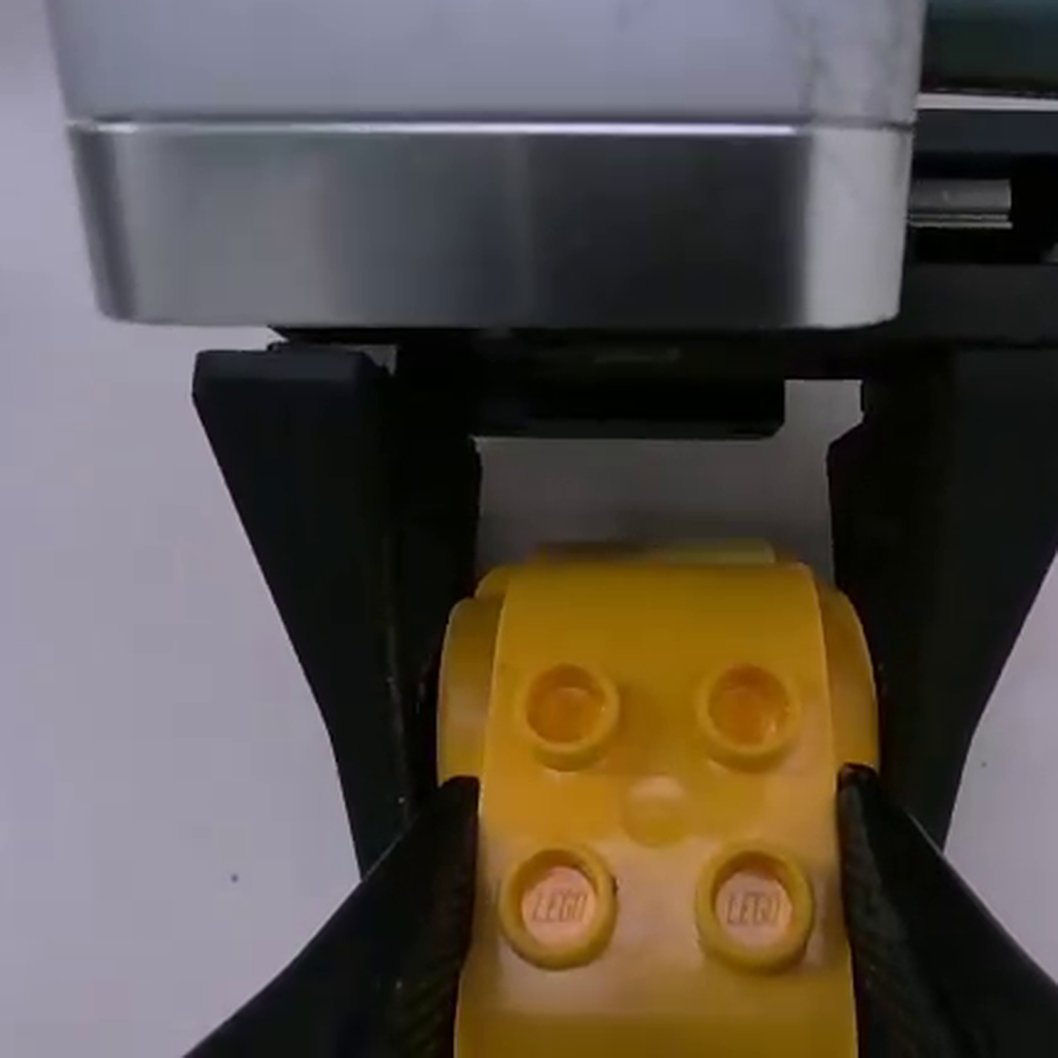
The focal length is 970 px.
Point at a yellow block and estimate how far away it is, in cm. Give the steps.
Pixel: (654, 711)
Opposite edges: (482, 803), (832, 803)
Size in pixels = 832 − 482 = 350 px
True size ≈ 3.2 cm
Depth = focal length × true size / size in pixels = 970 × 3.2 / 350 = 8.9 cm
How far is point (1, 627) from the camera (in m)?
0.16
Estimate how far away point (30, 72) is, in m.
0.24
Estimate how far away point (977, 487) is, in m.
0.10
